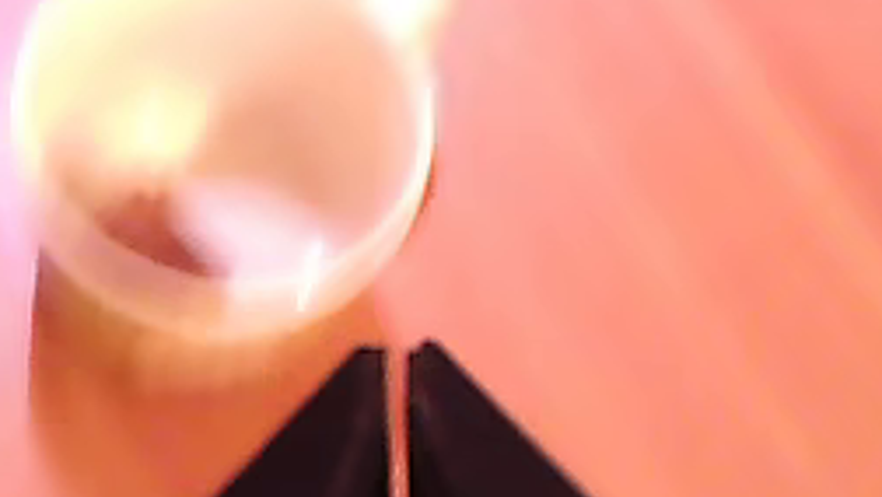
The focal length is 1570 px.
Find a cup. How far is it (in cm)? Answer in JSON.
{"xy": [222, 110], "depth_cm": 35.3}
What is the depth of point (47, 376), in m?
0.353
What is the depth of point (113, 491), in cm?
34.4
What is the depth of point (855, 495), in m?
0.369
